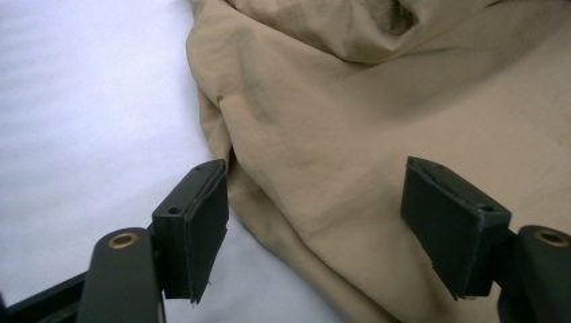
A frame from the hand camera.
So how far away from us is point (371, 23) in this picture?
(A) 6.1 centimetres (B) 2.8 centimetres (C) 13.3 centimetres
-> (C) 13.3 centimetres
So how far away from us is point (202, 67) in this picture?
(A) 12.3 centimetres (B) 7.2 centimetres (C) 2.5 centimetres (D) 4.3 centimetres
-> (A) 12.3 centimetres
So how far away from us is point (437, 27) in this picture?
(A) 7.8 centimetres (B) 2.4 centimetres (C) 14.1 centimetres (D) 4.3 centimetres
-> (C) 14.1 centimetres
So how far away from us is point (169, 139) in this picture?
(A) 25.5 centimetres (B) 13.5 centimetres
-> (B) 13.5 centimetres
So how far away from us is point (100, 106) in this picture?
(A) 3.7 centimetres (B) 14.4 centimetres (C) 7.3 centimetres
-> (B) 14.4 centimetres
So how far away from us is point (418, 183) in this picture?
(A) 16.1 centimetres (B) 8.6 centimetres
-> (B) 8.6 centimetres
